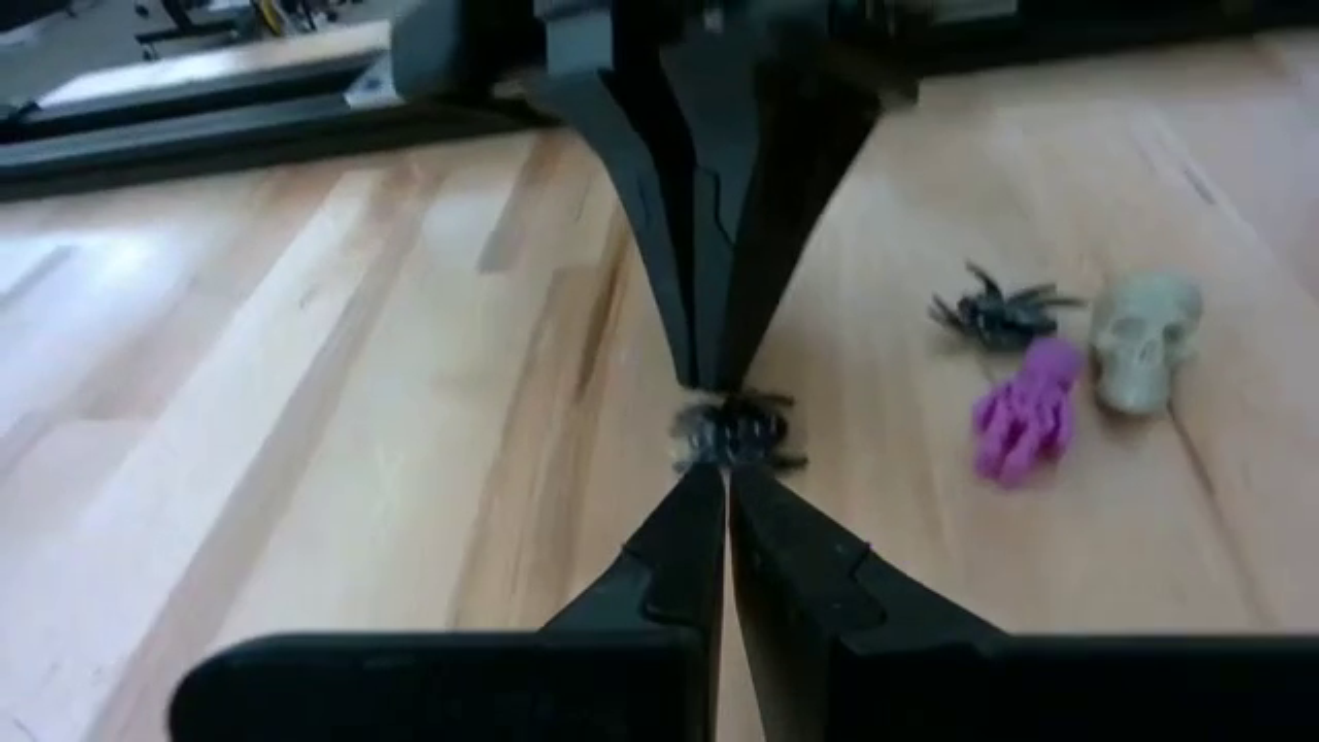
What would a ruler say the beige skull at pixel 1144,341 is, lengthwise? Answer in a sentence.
At full length, the beige skull at pixel 1144,341 measures close to 31 mm.
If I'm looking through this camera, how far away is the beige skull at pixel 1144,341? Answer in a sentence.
The beige skull at pixel 1144,341 appears at a camera distance of 135 mm.
